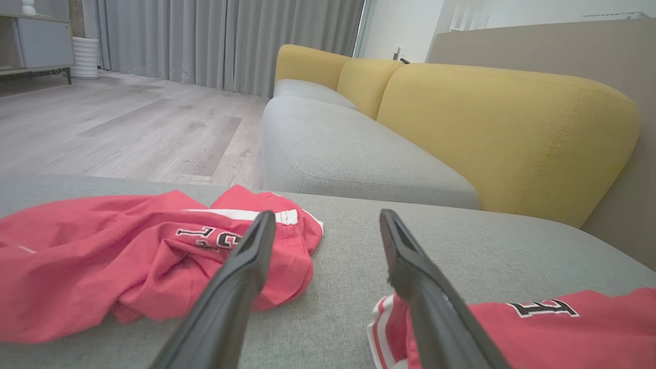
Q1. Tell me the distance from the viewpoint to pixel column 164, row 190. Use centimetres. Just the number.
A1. 34.6

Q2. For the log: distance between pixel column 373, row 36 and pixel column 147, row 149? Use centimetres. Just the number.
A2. 243.6

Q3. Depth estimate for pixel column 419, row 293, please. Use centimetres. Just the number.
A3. 7.2

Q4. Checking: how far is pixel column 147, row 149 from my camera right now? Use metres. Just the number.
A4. 1.299

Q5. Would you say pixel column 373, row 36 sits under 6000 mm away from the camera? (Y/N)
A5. Y

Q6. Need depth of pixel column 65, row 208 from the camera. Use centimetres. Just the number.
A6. 21.2

